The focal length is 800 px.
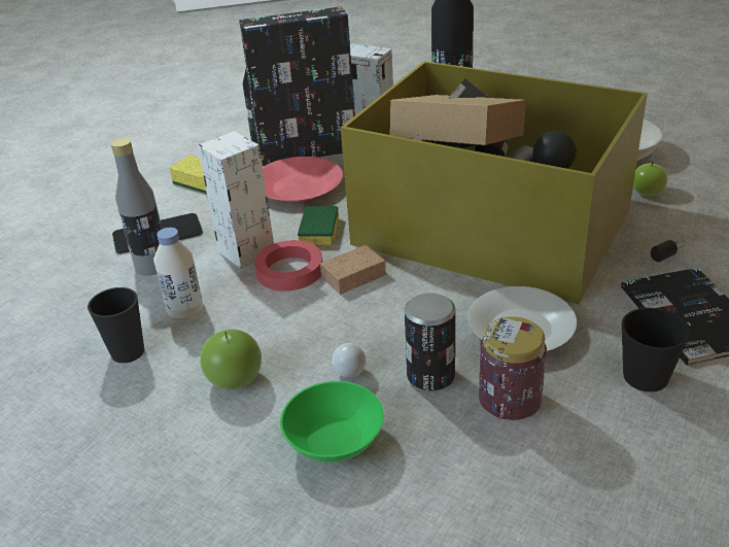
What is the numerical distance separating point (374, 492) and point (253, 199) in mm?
548

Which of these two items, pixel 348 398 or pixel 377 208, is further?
pixel 377 208

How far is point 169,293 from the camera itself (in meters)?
1.215

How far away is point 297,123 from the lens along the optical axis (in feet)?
5.250

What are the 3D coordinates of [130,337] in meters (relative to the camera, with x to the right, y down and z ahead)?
(-0.332, 0.090, 1.138)

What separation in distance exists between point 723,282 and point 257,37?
91.2 centimetres

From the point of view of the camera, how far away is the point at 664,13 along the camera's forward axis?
7.349ft

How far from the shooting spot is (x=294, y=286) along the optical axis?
128.1 centimetres

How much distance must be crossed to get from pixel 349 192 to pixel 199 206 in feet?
1.155

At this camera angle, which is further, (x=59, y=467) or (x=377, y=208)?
(x=377, y=208)

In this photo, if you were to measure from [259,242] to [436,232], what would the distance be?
29.7cm

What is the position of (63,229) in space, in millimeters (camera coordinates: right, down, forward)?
(-555, -82, 1481)

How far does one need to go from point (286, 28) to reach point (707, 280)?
85.8cm

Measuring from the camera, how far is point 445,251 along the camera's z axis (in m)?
1.285

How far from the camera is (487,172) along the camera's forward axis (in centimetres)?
116.5

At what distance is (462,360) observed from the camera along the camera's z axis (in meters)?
1.126

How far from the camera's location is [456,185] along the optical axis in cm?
120.5

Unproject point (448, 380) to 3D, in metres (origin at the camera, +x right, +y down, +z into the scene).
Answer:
(0.112, 0.143, 1.073)

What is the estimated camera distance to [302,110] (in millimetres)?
1588

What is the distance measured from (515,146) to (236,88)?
82.3 centimetres
